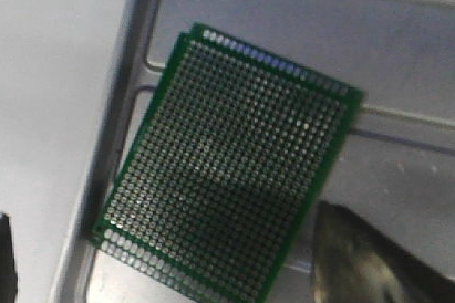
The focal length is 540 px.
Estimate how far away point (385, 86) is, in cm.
17.5
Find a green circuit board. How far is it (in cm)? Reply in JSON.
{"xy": [228, 166], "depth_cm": 18.2}
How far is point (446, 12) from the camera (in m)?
0.174
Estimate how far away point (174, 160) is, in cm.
18.6
